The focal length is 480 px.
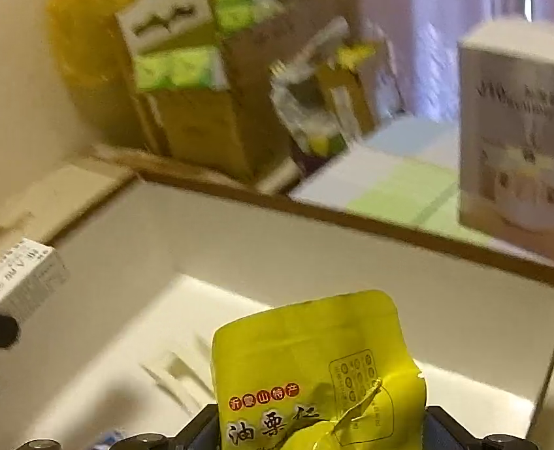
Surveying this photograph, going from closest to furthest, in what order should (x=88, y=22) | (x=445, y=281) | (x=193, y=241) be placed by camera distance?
(x=445, y=281)
(x=193, y=241)
(x=88, y=22)

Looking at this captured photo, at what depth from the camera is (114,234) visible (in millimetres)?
378

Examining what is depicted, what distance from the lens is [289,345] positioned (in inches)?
4.55

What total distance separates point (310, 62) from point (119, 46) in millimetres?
544

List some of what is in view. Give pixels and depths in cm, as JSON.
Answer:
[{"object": "crumpled yellow snack packet", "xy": [319, 402], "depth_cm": 11.0}, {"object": "white carton", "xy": [544, 133], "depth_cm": 31.5}]

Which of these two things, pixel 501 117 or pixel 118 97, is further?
pixel 118 97

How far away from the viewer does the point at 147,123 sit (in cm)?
131.1

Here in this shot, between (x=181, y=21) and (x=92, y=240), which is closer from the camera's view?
(x=92, y=240)

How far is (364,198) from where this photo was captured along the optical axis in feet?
1.611

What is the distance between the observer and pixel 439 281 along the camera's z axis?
0.260m

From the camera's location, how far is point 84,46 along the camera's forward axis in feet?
4.145

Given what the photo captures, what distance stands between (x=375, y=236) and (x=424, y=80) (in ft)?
4.478

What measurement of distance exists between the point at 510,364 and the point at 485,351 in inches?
0.72

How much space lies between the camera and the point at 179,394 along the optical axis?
0.317m

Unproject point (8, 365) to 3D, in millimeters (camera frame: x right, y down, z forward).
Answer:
(-198, 94, 309)

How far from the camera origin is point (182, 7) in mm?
1327

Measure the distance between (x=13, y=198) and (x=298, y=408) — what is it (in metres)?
1.566

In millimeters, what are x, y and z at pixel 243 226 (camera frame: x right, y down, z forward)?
(-23, 1, 342)
